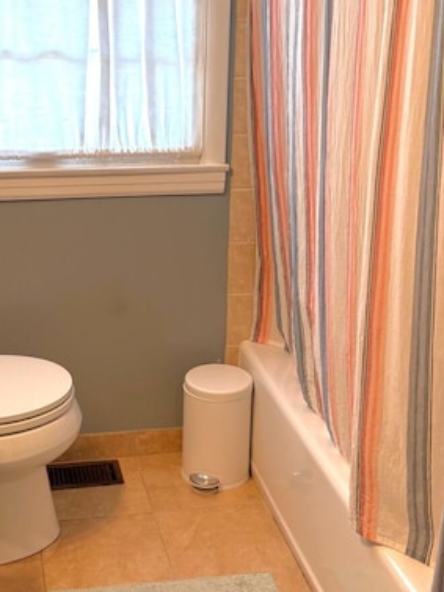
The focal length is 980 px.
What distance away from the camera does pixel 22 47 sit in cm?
266

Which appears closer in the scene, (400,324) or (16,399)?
(400,324)

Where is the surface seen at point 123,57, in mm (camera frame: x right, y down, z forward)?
(-282, -680, 2748)

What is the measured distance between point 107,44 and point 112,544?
4.46ft

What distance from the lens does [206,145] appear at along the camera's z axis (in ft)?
9.49

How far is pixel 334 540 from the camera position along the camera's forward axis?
227cm

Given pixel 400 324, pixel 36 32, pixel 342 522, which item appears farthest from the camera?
pixel 36 32

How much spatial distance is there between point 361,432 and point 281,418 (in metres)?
0.68

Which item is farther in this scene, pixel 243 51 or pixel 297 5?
pixel 243 51

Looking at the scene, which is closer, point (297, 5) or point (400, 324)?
point (400, 324)

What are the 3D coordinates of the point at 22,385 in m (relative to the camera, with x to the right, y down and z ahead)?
(-0.50, 0.22, 2.48)

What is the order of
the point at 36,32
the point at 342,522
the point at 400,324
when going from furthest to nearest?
the point at 36,32 → the point at 342,522 → the point at 400,324

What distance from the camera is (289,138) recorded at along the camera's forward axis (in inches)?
98.8

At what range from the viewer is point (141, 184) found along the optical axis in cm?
286

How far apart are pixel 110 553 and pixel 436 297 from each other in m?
1.29

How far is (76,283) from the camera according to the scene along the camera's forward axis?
2895 millimetres

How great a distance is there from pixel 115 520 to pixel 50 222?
2.81 feet

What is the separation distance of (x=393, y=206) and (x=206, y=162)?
1185 millimetres

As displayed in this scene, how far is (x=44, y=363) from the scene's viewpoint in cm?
263

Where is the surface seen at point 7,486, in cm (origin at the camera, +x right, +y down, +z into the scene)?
(-54, 47, 249)

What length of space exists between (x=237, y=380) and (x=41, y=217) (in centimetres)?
74

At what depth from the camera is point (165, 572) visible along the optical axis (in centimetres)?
252

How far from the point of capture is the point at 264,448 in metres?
2.84
